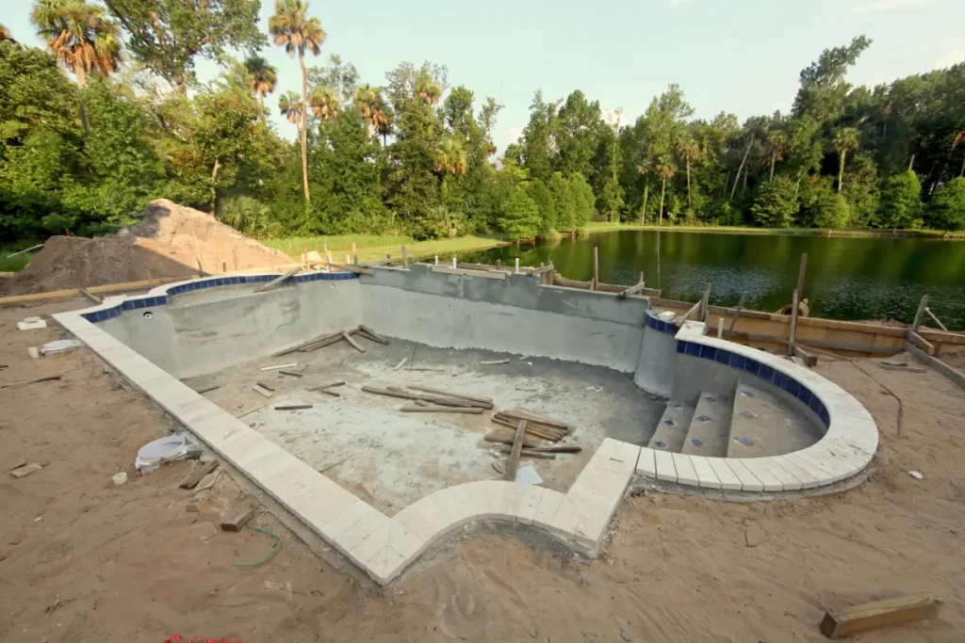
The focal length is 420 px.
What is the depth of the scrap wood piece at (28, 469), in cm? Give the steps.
Edges: (11, 475), (41, 464)
True span ≈ 29.0 cm
Span in the image = √((41 - 11)² + (475 - 464)²) = 32 px
Depth = focal length × true span / span in the image = 420 × 29.0 / 32 = 380.6 cm
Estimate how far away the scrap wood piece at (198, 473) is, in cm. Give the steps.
Edges: (181, 488), (213, 460)
True span ≈ 38.2 cm
Span in the image = √((213 - 181)² + (488 - 460)²) = 43 px
Depth = focal length × true span / span in the image = 420 × 38.2 / 43 = 373.1 cm
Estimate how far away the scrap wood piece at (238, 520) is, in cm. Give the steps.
Edges: (222, 530), (253, 508)
True span ≈ 28.3 cm
Span in the image = √((253 - 222)² + (530 - 508)²) = 38 px
Depth = focal length × true span / span in the image = 420 × 28.3 / 38 = 312.8 cm
